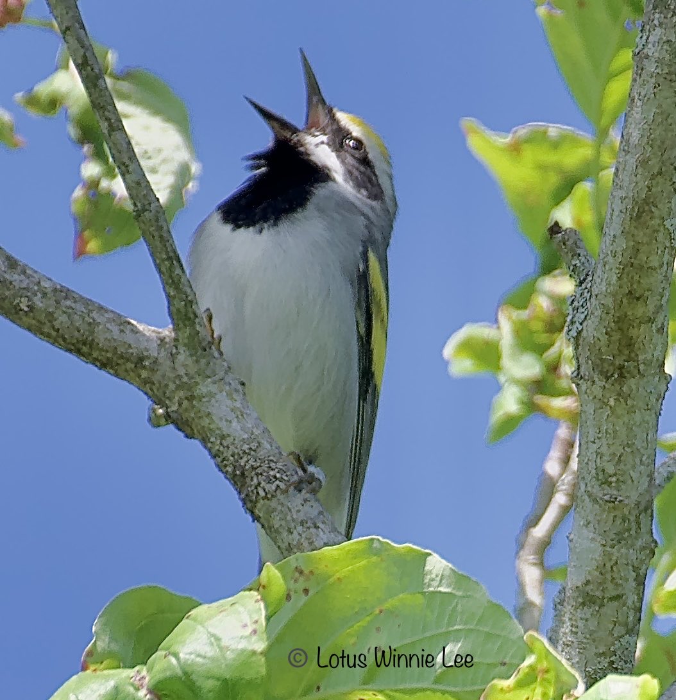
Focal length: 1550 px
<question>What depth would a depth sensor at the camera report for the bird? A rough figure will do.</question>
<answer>It's 0.34m away.</answer>
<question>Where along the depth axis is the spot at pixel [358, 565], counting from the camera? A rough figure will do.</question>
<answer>The spot at pixel [358, 565] sits about 0.20m away.</answer>
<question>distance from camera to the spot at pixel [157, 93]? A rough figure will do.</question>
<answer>Its depth is about 0.26m.</answer>
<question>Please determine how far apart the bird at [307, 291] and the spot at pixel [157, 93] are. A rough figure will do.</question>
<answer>Looks like 0.09m.</answer>
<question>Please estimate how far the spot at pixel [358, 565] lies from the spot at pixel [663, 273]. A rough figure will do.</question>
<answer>roughly 0.07m</answer>
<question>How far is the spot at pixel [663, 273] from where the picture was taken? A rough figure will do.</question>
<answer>Maybe 0.23m.</answer>
